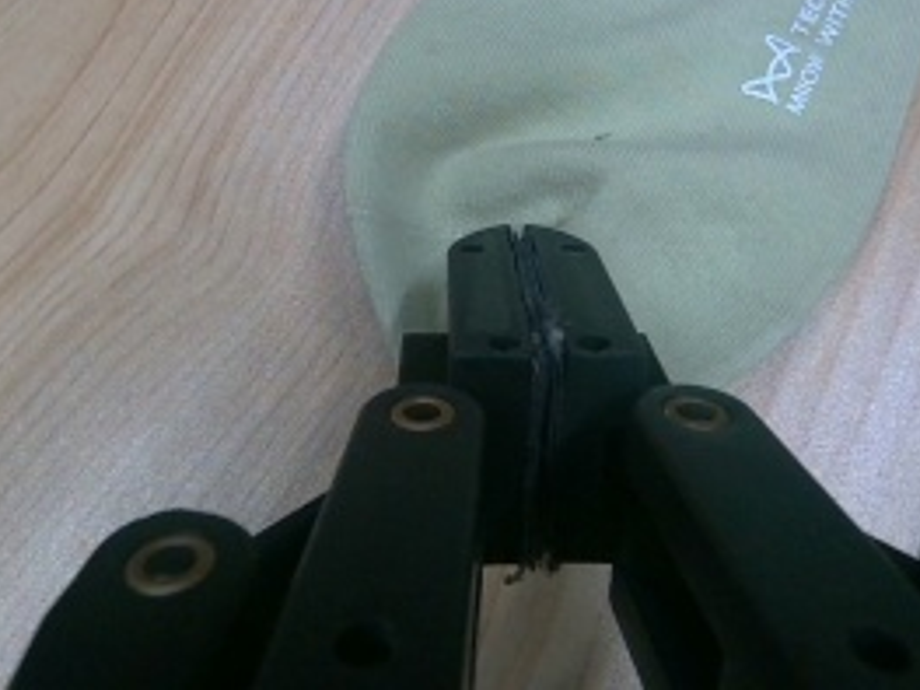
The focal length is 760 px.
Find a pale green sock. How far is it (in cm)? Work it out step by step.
Position in the image: (641, 82)
Opposite edges: (391, 46), (899, 125)
Size in pixels = sqrt((899 - 391)^2 + (125 - 46)^2) = 514 px
True size ≈ 8.4 cm
Distance from the camera = focal length * true size / size in pixels = 760 * 8.4 / 514 = 12.4 cm
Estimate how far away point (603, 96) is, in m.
0.113
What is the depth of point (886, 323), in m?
0.110
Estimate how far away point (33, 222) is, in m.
0.124
